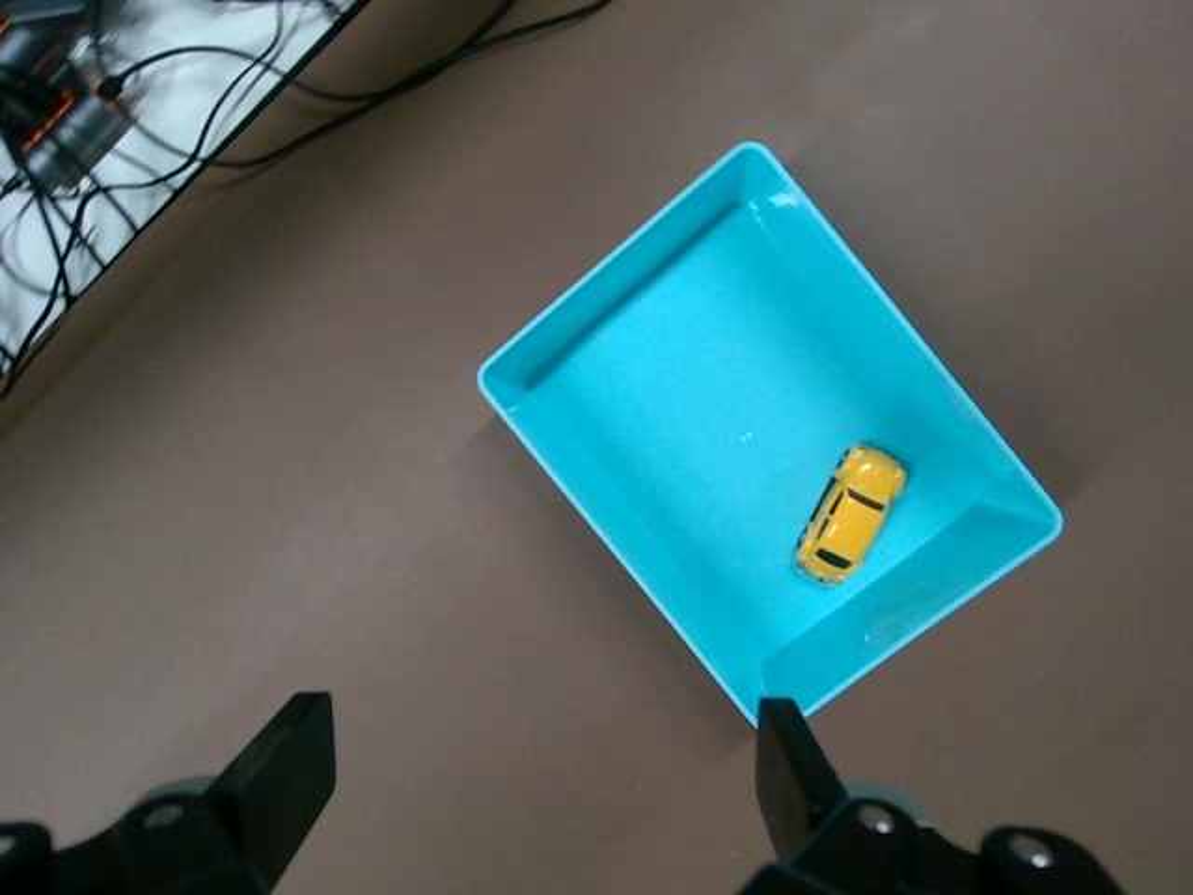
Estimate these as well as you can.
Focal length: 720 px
Find the true width of the car seen at 849,511. (in millimetres)
Answer: 45
Longest side of the car seen at 849,511 — how long? (in millimetres)
Answer: 108
What's the distance to the car seen at 849,511 from the camera position? (in millimetres)
Answer: 530
